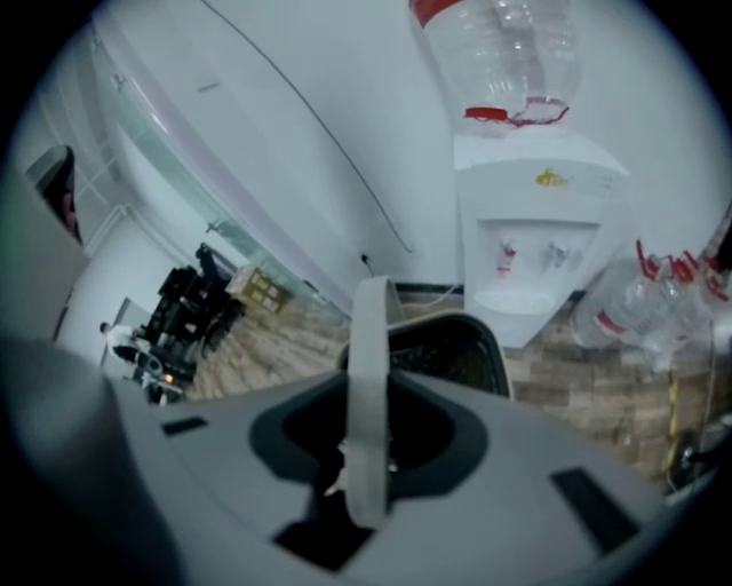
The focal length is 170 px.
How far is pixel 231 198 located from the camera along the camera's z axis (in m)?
0.45

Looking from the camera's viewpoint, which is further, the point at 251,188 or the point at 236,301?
the point at 236,301

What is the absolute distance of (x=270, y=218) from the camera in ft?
1.85

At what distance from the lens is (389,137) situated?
0.39m

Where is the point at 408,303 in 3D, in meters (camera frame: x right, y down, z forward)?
(0.246, 0.094, 1.040)

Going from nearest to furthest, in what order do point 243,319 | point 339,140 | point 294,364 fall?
point 339,140
point 294,364
point 243,319

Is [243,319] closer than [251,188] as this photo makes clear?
No

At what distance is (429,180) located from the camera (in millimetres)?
464

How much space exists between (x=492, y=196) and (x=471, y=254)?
0.437 ft

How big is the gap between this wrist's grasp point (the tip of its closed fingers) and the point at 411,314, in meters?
0.93

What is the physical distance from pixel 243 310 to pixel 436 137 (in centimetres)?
263.9

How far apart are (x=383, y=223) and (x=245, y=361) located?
1.82 m

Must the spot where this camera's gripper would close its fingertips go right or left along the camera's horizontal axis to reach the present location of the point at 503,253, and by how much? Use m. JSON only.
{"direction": "right", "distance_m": 0.299}

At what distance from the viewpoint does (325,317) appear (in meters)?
1.29

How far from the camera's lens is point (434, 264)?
0.79 metres

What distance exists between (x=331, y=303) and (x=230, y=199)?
0.64 metres

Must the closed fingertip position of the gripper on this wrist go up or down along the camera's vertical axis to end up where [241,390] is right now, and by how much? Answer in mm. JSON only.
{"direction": "down", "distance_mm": 898}

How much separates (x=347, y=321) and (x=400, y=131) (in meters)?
1.07

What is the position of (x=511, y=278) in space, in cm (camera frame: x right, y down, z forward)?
(35.8, -2.5, 36.1)

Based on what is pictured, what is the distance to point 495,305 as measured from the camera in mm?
415

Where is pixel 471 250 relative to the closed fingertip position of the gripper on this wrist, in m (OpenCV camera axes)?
(0.215, -0.131, 0.209)

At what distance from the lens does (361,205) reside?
2.083ft

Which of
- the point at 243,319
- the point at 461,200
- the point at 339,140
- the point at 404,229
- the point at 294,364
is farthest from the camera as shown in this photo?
the point at 243,319

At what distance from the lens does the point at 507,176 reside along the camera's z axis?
7.18 inches

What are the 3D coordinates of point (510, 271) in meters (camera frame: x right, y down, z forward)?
(0.339, -0.040, 0.345)

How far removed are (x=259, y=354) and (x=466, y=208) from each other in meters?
1.84

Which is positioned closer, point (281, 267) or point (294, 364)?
point (281, 267)
